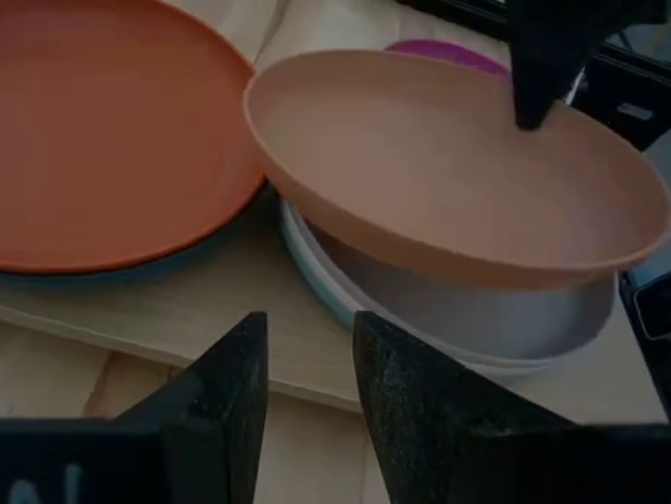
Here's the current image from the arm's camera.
What's the distance from my viewpoint to the orange plate seen at (41, 151)?
A: 44 cm
B: 22 cm
C: 89 cm
-> B
what's the in-plane offset to the orange plate seen at (41, 151) from the tool tip's line
A: right: 12 cm, down: 3 cm
B: left: 12 cm, down: 3 cm
C: right: 12 cm, up: 3 cm
D: left: 12 cm, up: 3 cm
-> D
